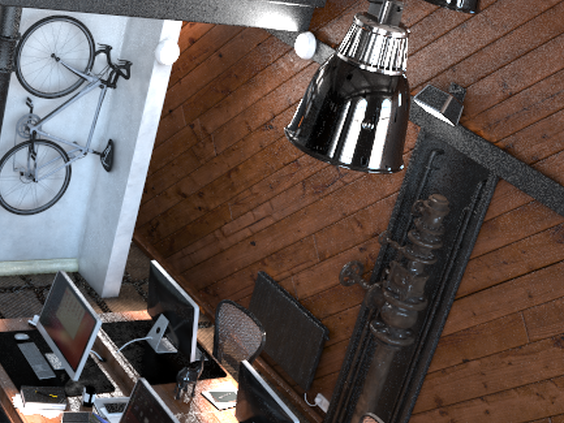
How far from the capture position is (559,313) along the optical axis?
764cm

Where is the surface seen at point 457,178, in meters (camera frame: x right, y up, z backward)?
(1.30, 0.24, -8.63)

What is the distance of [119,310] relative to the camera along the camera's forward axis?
10.5 m

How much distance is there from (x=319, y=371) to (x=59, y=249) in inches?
113

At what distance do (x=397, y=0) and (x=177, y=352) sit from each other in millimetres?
5091

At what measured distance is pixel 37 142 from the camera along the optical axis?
9.91m

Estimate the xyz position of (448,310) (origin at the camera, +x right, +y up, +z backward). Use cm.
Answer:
(121, -72, -842)

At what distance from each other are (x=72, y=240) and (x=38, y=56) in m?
1.92

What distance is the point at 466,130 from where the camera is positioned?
26.9ft

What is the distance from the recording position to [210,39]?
10.8m

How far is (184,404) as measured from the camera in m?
8.00

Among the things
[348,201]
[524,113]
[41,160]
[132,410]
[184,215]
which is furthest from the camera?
[184,215]

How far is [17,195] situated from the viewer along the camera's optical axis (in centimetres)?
1028

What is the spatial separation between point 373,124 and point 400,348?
499 centimetres

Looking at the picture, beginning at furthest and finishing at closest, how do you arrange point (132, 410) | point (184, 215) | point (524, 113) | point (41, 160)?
point (184, 215) → point (41, 160) → point (524, 113) → point (132, 410)

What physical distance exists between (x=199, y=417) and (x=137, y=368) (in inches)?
25.4

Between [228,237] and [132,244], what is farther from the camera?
[132,244]

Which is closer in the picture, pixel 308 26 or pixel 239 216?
pixel 308 26

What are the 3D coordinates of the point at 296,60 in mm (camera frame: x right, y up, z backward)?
(118, 1269, -9784)

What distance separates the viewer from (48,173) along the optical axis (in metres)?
10.0

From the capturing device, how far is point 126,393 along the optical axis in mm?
7930

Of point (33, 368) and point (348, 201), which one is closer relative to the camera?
point (33, 368)

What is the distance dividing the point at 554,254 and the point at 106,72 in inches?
176
